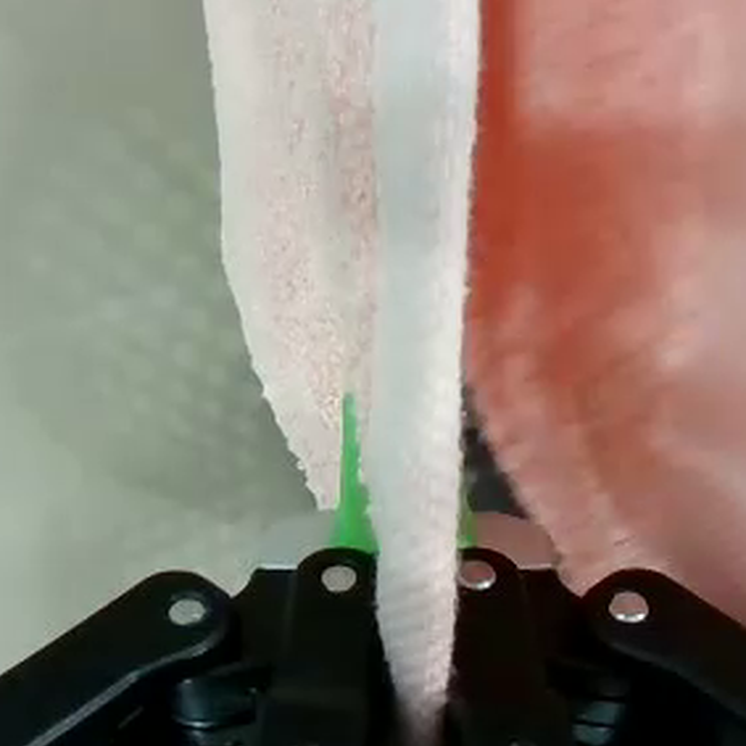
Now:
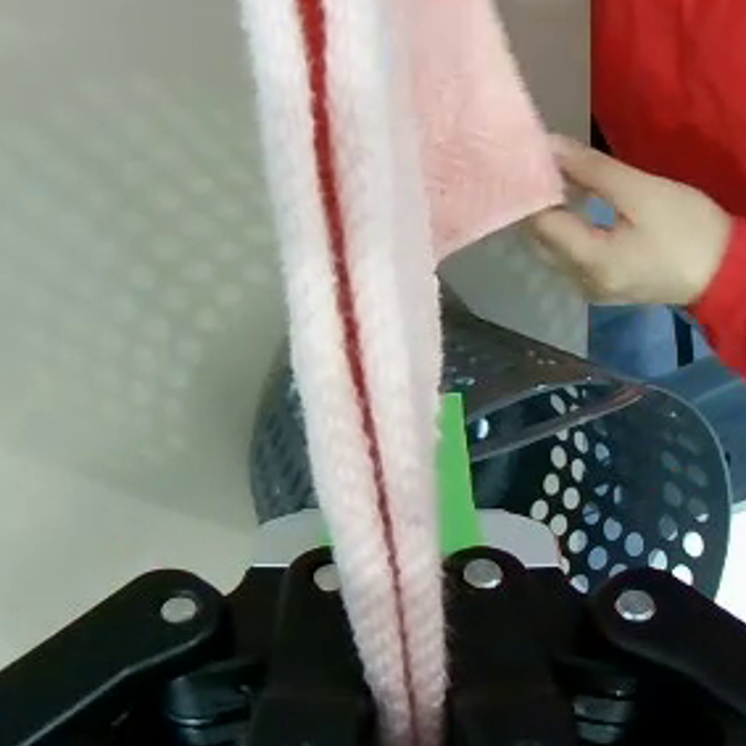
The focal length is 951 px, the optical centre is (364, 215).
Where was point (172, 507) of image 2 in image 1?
[228, 524]
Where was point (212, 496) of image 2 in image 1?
[269, 515]
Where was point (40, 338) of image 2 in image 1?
[104, 349]
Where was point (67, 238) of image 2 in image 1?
[137, 249]
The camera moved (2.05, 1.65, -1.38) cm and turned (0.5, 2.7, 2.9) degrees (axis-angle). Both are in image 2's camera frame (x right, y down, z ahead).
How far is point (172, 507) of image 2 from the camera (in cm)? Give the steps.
Same point in image 1: (228, 524)
Lens distortion: too large to triangulate
Depth ≈ 57.2 cm
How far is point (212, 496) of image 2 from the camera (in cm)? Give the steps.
Same point in image 1: (269, 515)
Lens distortion: too large to triangulate
Depth ≈ 57.9 cm
